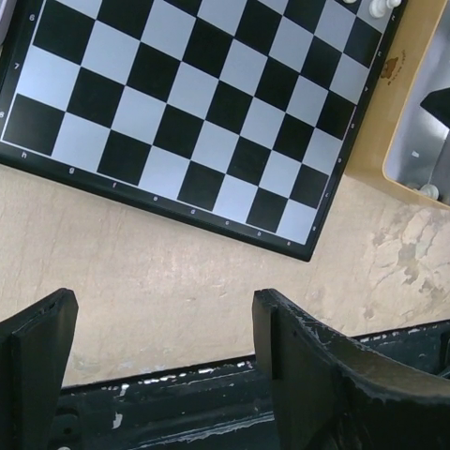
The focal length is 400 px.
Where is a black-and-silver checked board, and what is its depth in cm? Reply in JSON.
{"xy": [180, 105], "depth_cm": 29.3}
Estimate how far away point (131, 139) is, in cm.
28.6
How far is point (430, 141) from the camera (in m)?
0.40
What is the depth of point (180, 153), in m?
0.30
